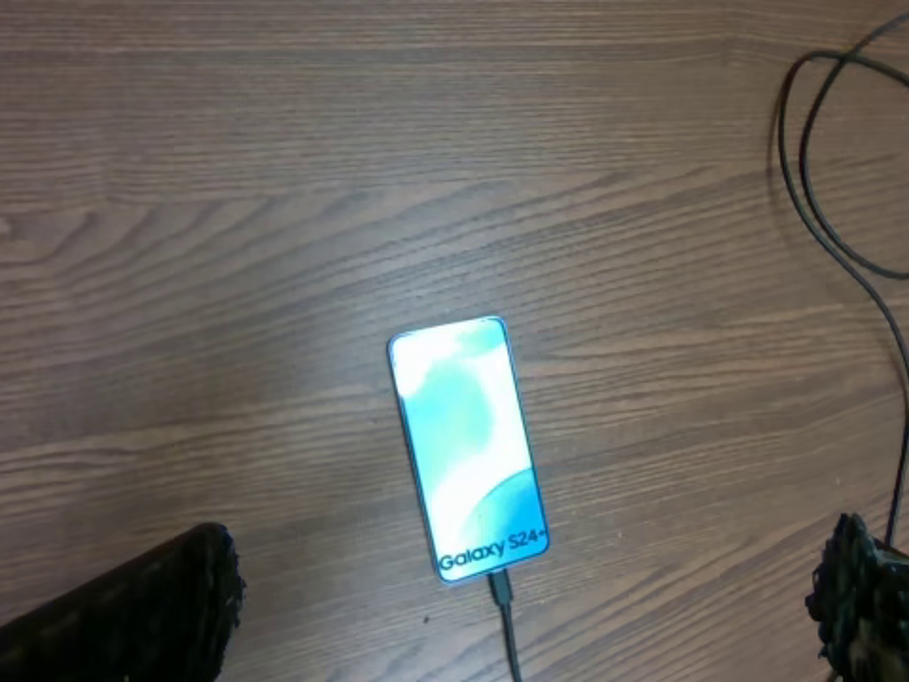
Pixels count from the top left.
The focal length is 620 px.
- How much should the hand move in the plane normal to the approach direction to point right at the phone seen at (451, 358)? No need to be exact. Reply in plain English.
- You'd move 6 centimeters to the left and 11 centimeters down.
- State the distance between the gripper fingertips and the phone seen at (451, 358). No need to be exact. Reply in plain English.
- 30 centimeters in a straight line.
